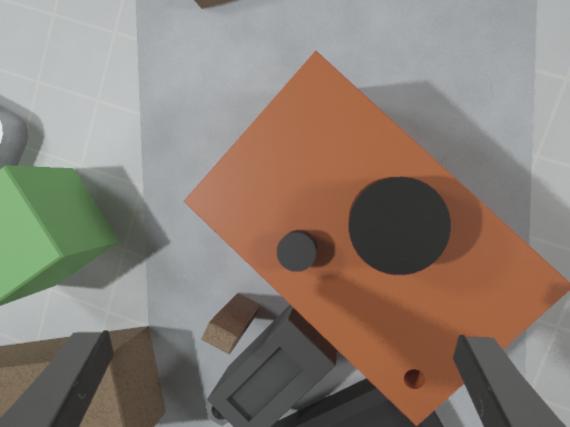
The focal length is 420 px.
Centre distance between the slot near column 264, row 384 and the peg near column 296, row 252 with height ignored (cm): 8
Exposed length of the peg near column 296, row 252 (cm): 1
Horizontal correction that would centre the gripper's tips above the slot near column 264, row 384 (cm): 7
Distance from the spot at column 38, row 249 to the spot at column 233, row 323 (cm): 10
